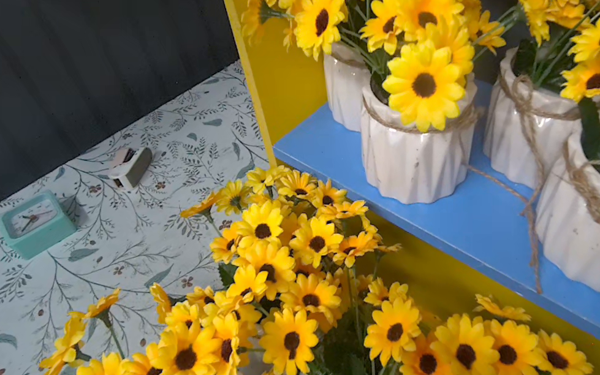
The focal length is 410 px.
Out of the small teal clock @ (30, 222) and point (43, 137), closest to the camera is the small teal clock @ (30, 222).
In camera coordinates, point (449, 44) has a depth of 19.6 centimeters.
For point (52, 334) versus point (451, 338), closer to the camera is point (451, 338).
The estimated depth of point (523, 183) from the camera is 31.0 centimeters.
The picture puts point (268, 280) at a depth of 28.5 centimeters.
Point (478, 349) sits 22.5 centimeters from the camera.
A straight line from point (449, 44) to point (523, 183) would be 17.0 centimeters long.
